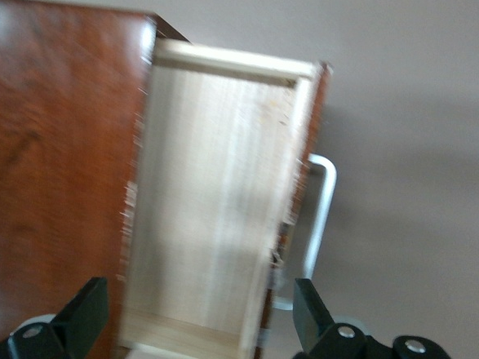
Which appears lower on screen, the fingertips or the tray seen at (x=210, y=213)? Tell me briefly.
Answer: The fingertips are lower in the photo.
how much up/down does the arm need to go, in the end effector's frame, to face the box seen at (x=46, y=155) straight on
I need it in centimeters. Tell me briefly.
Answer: Looks like 6.2 centimeters up.
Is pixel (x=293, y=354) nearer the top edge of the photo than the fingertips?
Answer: No.
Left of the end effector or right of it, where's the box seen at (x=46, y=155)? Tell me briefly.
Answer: For the box seen at (x=46, y=155), it's left.
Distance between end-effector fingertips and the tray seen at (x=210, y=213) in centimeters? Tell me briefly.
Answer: Approximately 19.9 centimeters.
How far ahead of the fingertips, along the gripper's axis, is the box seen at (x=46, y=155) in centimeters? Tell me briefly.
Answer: 12.8 centimeters forward.
